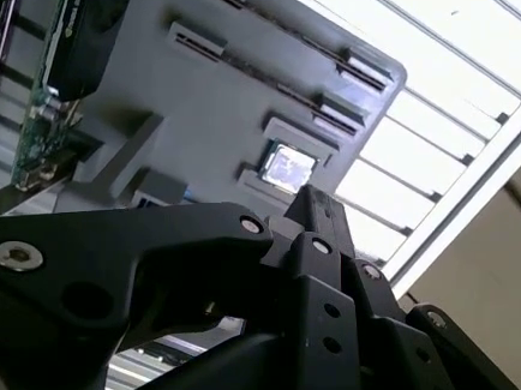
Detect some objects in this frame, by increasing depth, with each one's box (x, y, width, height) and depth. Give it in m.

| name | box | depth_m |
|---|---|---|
| metal rod | [11, 12, 36, 29] | 0.329 |
| silver CPU chip | [260, 143, 57, 50] | 0.363 |

